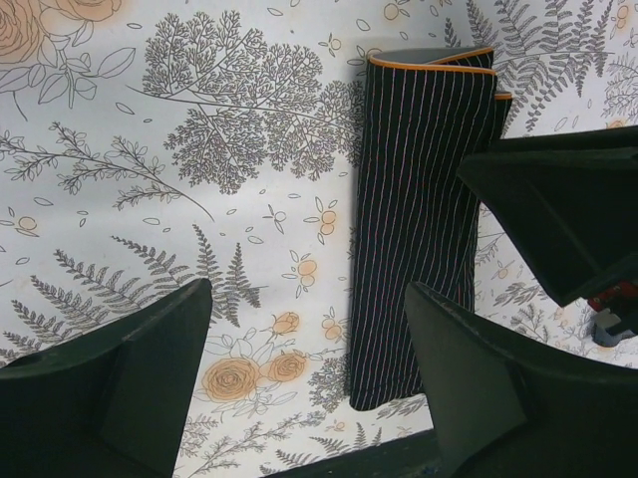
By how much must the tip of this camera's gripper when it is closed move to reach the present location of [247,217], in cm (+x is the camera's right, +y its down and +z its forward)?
(-3.6, -3.3, 8.2)

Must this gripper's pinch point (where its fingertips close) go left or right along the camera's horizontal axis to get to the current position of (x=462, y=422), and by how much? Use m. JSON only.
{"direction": "right", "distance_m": 0.038}

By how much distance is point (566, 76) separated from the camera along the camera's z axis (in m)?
0.262

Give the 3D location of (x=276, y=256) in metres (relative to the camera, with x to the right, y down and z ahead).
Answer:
(-0.022, 0.009, 0.248)

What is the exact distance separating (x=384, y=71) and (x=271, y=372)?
0.699 ft

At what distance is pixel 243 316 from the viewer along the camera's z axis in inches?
10.17

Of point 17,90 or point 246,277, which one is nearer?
point 17,90

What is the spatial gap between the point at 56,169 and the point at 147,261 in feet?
0.213

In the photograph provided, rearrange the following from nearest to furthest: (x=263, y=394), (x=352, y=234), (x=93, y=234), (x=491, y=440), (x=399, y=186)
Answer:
1. (x=491, y=440)
2. (x=93, y=234)
3. (x=399, y=186)
4. (x=352, y=234)
5. (x=263, y=394)

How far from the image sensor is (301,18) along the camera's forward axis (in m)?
0.197

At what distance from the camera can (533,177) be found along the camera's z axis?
0.166 m

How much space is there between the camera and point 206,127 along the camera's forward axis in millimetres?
204

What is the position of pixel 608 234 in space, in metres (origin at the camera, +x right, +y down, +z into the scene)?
(0.114, -0.003, 0.149)

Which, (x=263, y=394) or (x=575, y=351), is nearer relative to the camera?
(x=263, y=394)

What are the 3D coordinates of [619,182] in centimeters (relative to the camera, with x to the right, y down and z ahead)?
(11.2, -2.2, 14.0)

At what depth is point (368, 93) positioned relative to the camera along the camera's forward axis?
0.205 meters

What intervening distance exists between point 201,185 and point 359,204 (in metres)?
0.094

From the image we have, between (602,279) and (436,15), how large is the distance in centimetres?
16.3

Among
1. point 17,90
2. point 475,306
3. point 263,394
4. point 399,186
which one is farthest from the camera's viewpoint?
point 475,306

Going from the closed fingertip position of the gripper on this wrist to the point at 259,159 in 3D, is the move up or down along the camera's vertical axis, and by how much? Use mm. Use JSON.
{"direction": "up", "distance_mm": 65}

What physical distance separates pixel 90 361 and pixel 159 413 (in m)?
0.037

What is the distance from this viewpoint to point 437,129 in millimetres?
212

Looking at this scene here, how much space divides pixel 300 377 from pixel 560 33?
0.294m

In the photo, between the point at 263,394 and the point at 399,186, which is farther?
the point at 263,394

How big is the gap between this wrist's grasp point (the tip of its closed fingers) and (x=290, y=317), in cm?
12.6

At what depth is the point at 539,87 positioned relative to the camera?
25.9 cm

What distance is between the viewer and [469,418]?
9.1 centimetres
